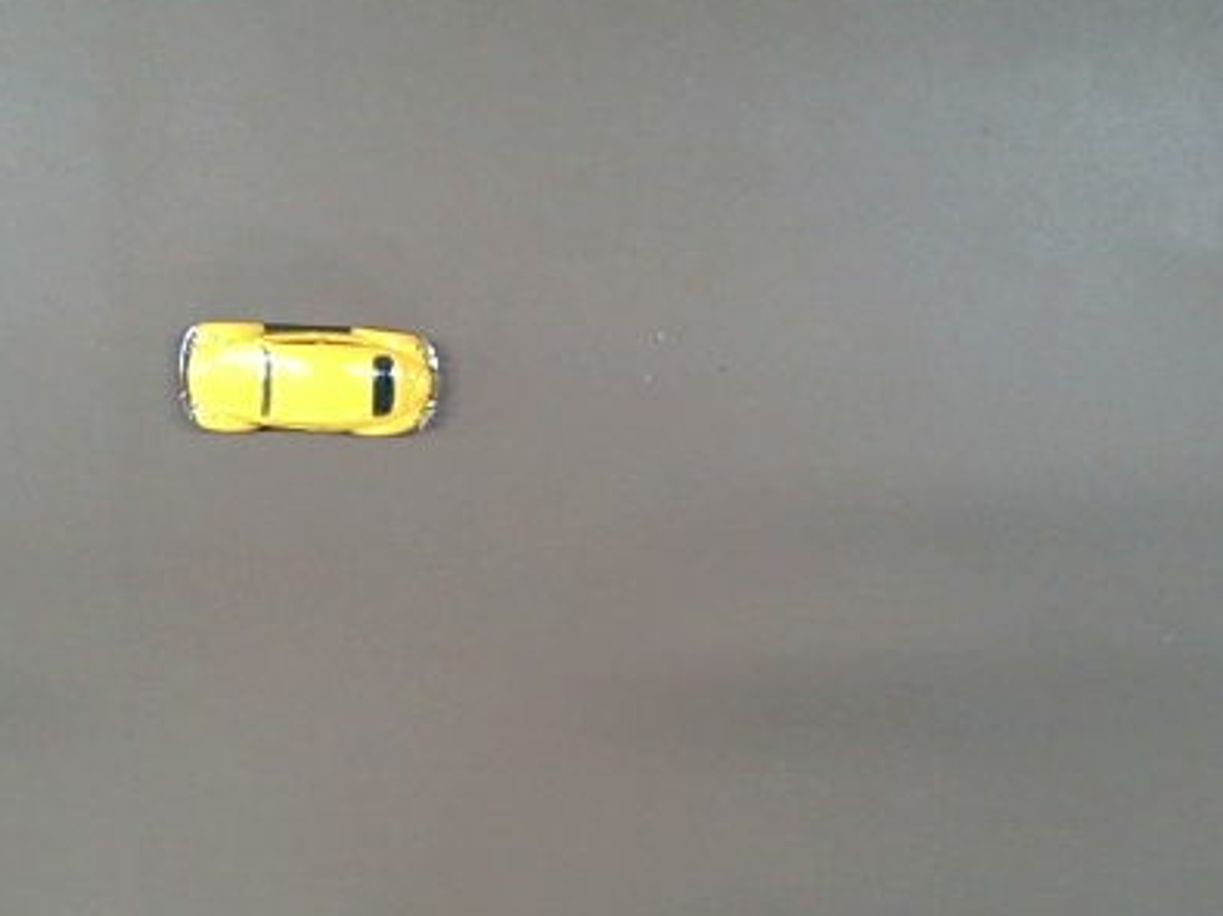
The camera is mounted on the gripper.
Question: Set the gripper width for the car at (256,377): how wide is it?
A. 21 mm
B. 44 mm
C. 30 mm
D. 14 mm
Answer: B. 44 mm

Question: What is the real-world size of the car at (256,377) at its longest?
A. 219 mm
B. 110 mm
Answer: B. 110 mm

